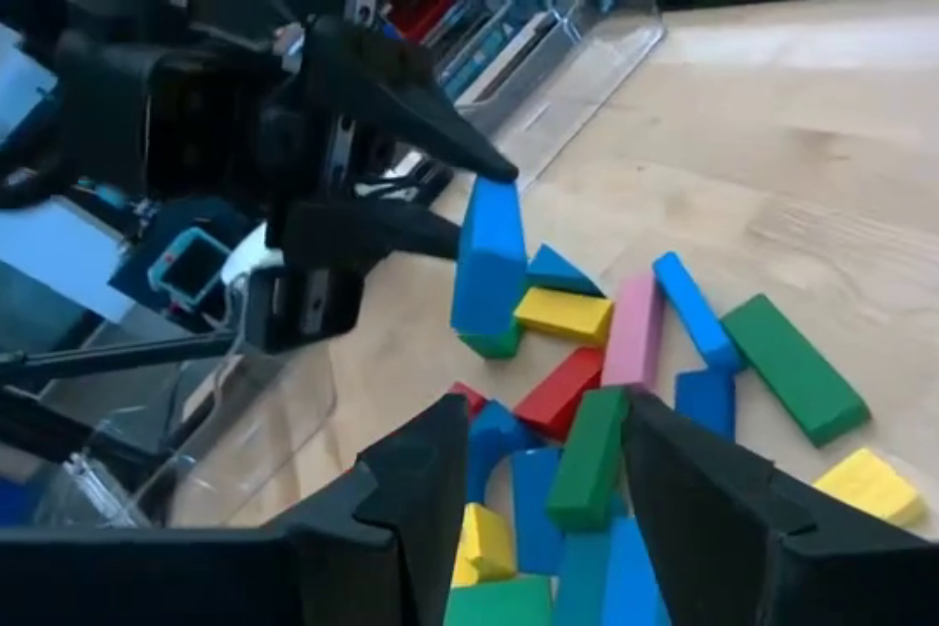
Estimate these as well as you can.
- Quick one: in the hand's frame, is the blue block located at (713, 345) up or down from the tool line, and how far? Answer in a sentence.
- Move the gripper 4.8 cm down.
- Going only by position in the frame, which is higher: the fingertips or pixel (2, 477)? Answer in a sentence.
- The fingertips are higher in the frame.
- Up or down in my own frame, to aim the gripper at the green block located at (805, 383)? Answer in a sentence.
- You'd move down.
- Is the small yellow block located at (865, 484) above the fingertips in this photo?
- No.
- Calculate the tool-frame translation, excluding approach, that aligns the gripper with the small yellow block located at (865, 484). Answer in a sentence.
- You'd move 11.7 cm right and 6.9 cm down.
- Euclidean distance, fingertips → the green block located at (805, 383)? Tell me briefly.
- Around 16.7 cm, I'd say.
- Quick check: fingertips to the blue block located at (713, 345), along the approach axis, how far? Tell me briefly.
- Approximately 14.1 cm.
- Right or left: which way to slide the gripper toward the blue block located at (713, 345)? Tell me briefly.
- Right, no doubt.
